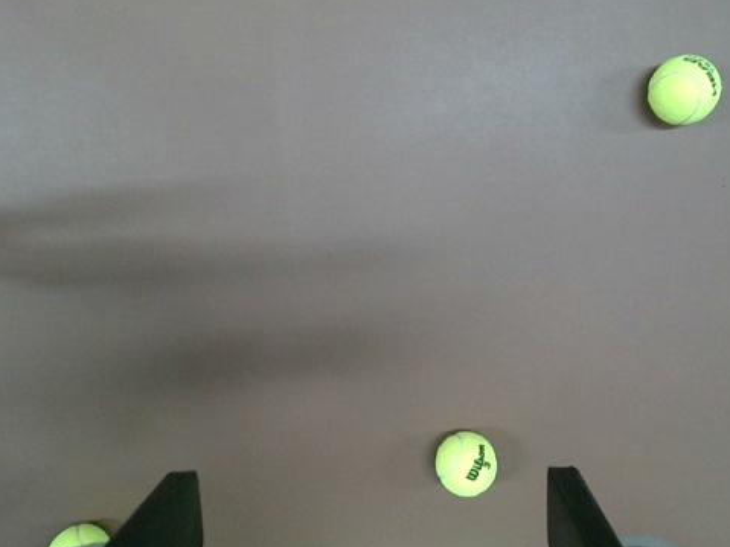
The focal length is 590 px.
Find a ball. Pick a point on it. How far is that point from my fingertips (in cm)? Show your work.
Where the fingertips would meet: at (374, 477), depth ≈ 16.4 cm
Ball: at (686, 84), depth ≈ 55.4 cm
Ahead = object depth - fingertip depth = 55.4 - 16.4 = 39.0 cm
Right of the fingertips ≈ 26.9 cm
Down from the fingertips ≈ -22.9 cm
Straight-line distance = √(ahead² + right² + down²) = √(39.0² + 26.9² + (-22.9)²) = 52.6 cm
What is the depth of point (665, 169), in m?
0.624
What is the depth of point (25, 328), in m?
0.662
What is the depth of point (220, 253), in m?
0.645
